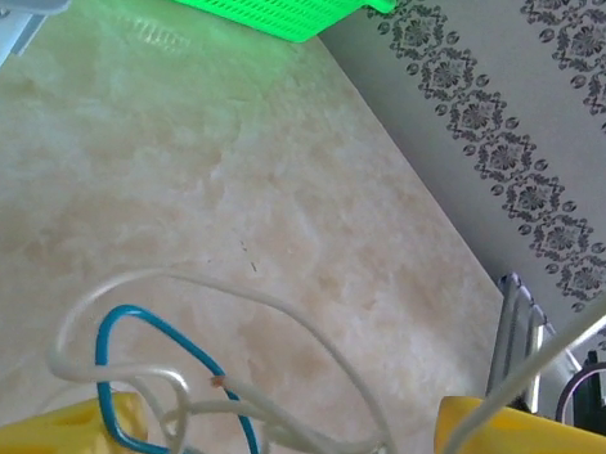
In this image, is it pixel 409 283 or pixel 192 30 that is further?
pixel 409 283

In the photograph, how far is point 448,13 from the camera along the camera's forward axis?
0.578 metres

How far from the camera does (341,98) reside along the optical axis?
527 mm

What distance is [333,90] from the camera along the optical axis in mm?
522

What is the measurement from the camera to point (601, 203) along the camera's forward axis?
1.905ft

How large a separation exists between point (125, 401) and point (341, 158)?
0.391 metres

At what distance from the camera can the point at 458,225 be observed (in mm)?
657

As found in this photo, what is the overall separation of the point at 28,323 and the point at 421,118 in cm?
53.3

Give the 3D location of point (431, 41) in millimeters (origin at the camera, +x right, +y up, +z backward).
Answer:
(149, 215, -595)

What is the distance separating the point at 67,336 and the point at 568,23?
56.1 centimetres

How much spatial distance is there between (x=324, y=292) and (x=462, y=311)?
202mm

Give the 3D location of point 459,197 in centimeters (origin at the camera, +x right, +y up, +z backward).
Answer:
(19.7, 3.7, -64.4)

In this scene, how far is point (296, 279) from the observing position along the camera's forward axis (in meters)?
0.327

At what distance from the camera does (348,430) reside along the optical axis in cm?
29.3

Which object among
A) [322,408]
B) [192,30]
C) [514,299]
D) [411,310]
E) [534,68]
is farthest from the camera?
[514,299]

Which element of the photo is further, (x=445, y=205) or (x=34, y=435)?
(x=445, y=205)

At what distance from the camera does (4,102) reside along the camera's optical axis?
0.763 ft

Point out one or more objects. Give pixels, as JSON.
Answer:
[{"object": "tangled cables", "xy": [230, 437]}]
